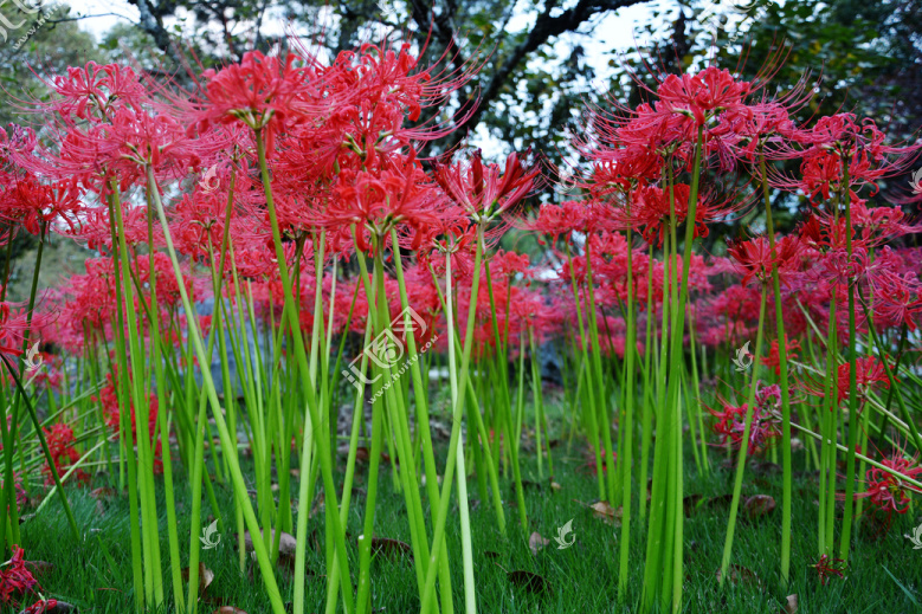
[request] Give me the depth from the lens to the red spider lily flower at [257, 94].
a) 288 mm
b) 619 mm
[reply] b)
